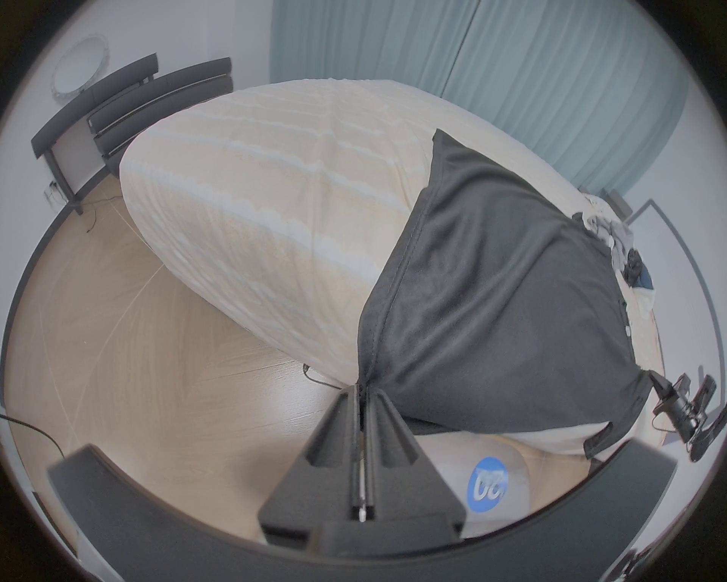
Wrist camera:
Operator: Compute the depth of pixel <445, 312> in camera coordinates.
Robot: roughly 5.1 inches
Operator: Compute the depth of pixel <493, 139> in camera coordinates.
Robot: roughly 18.8 inches
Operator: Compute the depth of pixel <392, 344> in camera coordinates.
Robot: roughly 4.7 inches
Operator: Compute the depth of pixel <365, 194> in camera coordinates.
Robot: roughly 6.6 inches
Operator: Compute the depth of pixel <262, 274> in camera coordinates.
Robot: roughly 6.6 inches
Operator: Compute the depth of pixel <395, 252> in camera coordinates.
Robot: roughly 5.7 inches
